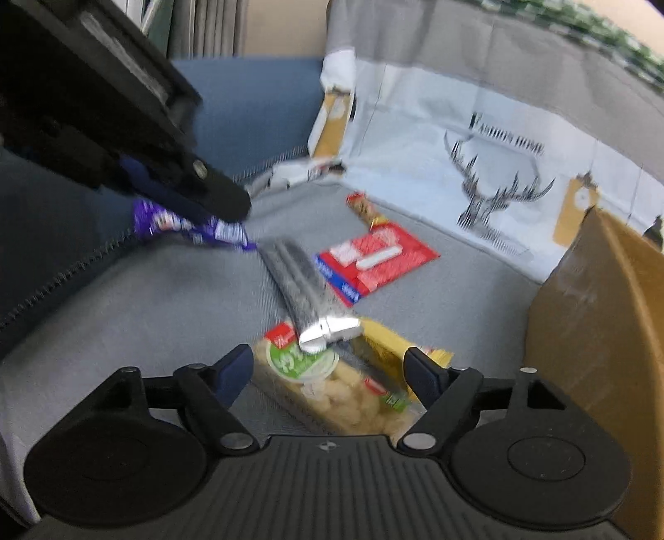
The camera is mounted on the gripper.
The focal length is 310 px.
Question: From where the camera stands, is pixel (x=299, y=75) or the green label at (x=294, y=360) closer?
Answer: green label at (x=294, y=360)

Question: What's the camera's distance to the red packet at (x=374, y=261)? In millimetres, please. No need to be exact.
Answer: 284

Question: Point to a long silver packet.
Answer: (x=299, y=287)

Question: Does the photo show a small red-brown bar?
Answer: yes

